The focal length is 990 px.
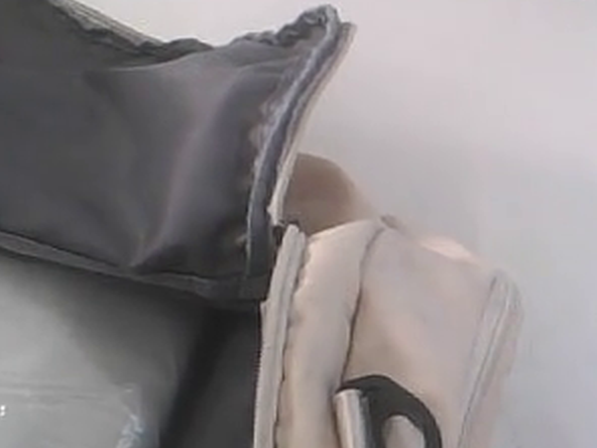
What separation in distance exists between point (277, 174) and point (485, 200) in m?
0.227

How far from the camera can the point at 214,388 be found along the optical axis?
391mm

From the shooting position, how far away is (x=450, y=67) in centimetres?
64.7

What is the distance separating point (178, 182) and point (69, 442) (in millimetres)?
105

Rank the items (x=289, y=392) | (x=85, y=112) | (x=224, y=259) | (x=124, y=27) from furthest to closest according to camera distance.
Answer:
(x=124, y=27)
(x=85, y=112)
(x=224, y=259)
(x=289, y=392)

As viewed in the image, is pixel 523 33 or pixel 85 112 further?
pixel 523 33

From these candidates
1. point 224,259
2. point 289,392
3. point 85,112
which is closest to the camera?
point 289,392

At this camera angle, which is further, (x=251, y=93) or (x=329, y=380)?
(x=251, y=93)

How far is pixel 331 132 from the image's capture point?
0.593 m

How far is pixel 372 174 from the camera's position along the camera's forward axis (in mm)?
574

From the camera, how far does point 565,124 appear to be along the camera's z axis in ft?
2.055

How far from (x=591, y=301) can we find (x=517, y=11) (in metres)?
0.250

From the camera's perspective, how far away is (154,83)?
1.473 feet

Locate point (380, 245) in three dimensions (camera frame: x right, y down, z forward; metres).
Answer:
(0.028, 0.007, 0.344)

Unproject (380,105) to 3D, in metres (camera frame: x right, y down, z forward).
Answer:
(0.050, -0.072, 0.615)

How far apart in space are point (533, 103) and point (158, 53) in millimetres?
240

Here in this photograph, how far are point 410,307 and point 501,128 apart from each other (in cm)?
31.5

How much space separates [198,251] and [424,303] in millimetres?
93

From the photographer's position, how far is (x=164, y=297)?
0.413 m

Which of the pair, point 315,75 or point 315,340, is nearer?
point 315,340

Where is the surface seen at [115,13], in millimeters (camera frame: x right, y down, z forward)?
(-114, -132, 639)

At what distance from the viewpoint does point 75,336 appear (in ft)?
1.291

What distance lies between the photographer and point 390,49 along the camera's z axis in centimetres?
65.1
